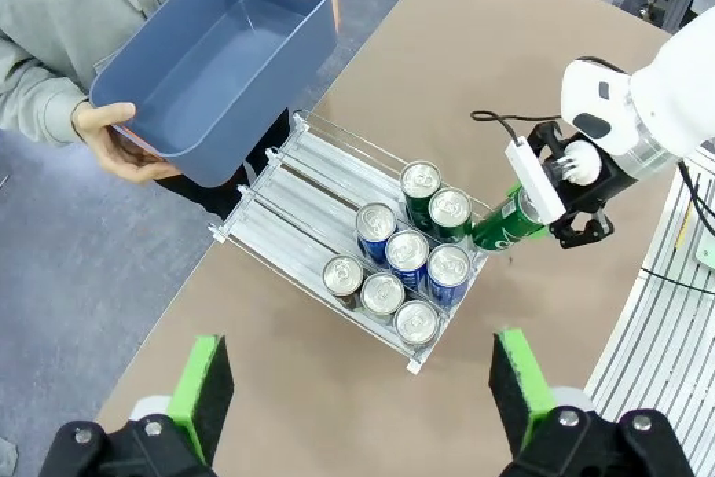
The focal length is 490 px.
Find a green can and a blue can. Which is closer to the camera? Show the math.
Green can: pixel (514, 222), depth ≈ 54.3 cm
Blue can: pixel (377, 219), depth ≈ 60.0 cm
Depths: 54.3 < 60.0
Closer to the camera: green can
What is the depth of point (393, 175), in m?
0.77
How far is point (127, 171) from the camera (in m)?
0.52
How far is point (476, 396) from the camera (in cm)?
62.7
